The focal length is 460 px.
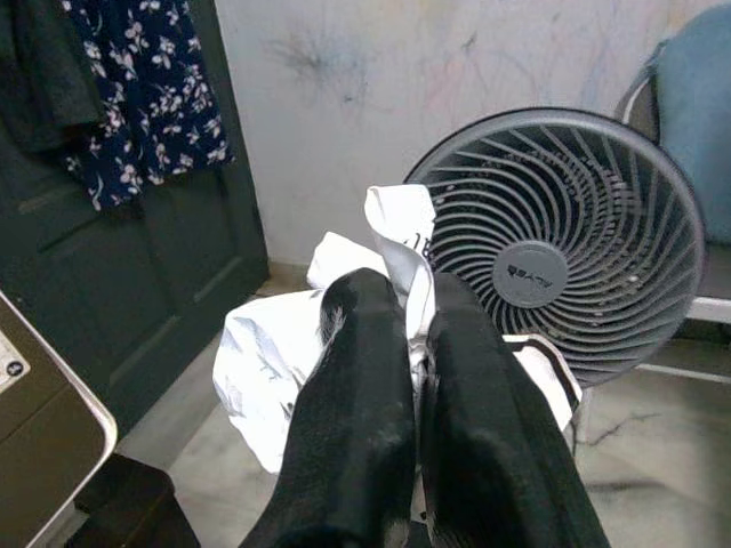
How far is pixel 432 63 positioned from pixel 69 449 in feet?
3.454

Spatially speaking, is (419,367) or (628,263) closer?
(419,367)

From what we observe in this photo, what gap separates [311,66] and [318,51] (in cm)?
4.3

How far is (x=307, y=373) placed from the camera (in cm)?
9.8

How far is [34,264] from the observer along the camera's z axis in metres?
0.862

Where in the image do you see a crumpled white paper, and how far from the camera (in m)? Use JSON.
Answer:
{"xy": [274, 364], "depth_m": 0.103}

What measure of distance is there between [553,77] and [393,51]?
14.96 inches

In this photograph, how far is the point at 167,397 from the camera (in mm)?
1195

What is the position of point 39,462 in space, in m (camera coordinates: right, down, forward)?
(-0.282, 0.166, 0.404)

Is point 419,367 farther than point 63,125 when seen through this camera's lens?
No

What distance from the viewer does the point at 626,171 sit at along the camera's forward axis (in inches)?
14.04

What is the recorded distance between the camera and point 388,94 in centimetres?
119.1

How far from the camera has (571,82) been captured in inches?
41.00

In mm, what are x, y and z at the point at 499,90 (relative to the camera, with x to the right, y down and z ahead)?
(319, -428, 1099)

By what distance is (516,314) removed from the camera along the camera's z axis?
1.370 feet

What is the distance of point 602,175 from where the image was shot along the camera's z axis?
363 mm

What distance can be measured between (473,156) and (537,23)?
820 millimetres

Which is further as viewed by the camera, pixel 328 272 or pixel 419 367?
pixel 328 272
